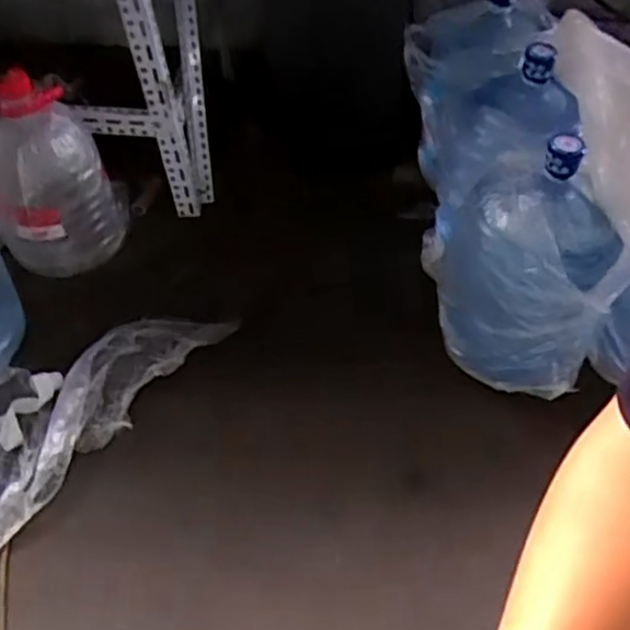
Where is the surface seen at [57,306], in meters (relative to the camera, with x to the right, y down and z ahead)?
(-0.565, -0.020, 1.662)

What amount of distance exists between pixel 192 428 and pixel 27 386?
324 millimetres

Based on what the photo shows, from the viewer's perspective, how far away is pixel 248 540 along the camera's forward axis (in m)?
1.340

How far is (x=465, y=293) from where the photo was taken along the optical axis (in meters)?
1.336

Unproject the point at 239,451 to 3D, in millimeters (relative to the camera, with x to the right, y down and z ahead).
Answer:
(-153, 279, 1543)

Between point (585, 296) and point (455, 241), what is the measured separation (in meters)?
0.242

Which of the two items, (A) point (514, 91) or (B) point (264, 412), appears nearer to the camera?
(A) point (514, 91)

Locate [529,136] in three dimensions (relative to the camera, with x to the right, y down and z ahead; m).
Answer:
(0.397, -0.330, 1.355)

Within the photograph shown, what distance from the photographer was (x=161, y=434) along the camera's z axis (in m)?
1.453

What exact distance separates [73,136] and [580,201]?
3.084 feet

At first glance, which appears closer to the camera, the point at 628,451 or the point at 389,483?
the point at 628,451

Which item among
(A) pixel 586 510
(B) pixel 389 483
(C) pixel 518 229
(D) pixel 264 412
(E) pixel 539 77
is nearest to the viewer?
(A) pixel 586 510

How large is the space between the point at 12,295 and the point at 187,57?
0.628 m

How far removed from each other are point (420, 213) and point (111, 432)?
0.846 meters

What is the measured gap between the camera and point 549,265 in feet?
3.789

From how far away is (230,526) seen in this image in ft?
4.457

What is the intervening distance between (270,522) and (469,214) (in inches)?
25.77

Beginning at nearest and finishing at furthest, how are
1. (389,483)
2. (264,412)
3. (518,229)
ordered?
(518,229)
(389,483)
(264,412)

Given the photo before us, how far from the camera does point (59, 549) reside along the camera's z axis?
121.3cm

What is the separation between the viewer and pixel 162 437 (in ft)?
4.769

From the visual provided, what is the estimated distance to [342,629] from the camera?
1.235 metres

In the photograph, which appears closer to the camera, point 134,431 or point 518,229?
point 518,229

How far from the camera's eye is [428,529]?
54.19 inches
